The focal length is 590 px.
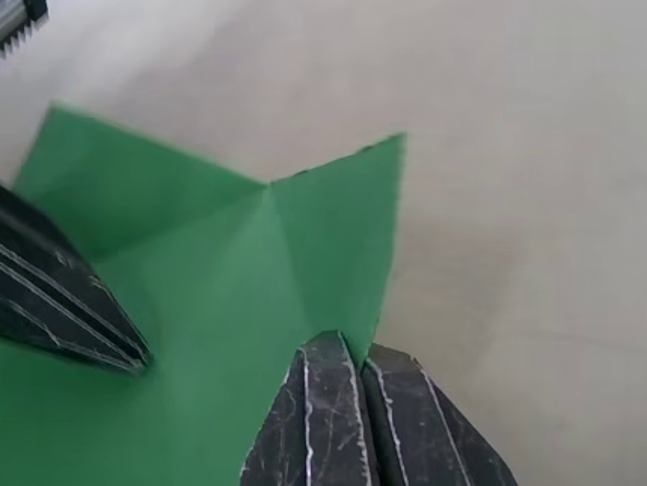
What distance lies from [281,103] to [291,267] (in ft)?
0.247

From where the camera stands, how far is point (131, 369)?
132 millimetres

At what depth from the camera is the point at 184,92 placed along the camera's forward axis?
20.1 centimetres

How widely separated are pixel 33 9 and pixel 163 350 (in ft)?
0.306

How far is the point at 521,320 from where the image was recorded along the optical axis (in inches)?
4.98

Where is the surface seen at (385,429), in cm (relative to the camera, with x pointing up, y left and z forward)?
(-2.1, -0.7, 6.6)

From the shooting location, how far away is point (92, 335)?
0.133m

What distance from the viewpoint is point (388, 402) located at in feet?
0.228

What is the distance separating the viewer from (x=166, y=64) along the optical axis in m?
0.215

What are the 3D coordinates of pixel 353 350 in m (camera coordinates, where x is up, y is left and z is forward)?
(-0.017, -0.005, 0.092)

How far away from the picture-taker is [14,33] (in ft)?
0.489

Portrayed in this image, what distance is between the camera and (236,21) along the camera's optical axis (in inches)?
8.57

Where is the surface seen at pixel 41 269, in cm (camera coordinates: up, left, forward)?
(-0.6, 6.4, 13.3)

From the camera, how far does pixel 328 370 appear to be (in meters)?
0.076
